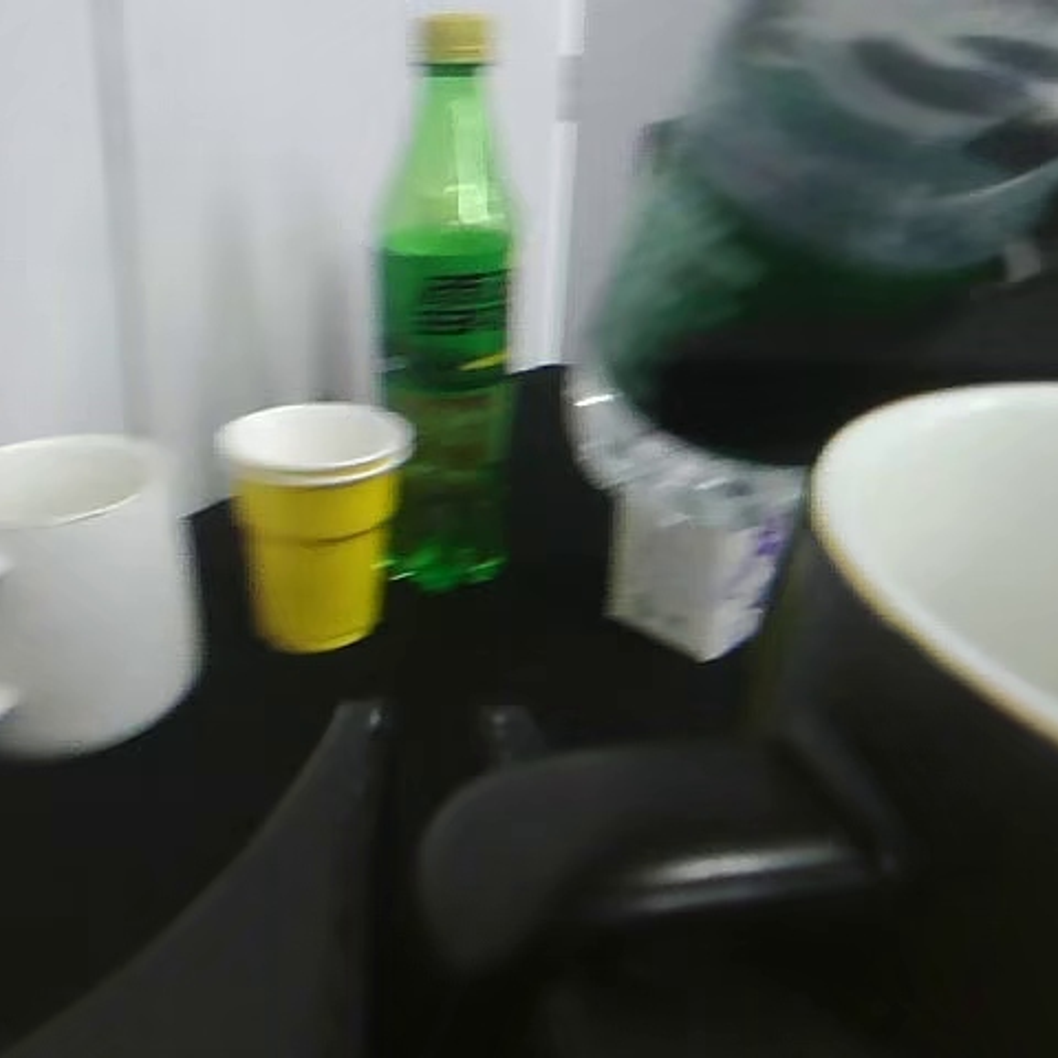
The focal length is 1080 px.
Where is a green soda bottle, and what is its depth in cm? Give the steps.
Pixel: (446, 232)
Opposite edges: (382, 303), (508, 303)
Apparent span = 508 - 382 = 126 px
Physical span: about 5.2 cm
Distance = focal length * physical span / apparent span = 1080 * 5.2 / 126 = 44.6 cm
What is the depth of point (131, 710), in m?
0.376
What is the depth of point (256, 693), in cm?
40.7
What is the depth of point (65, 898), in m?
0.308
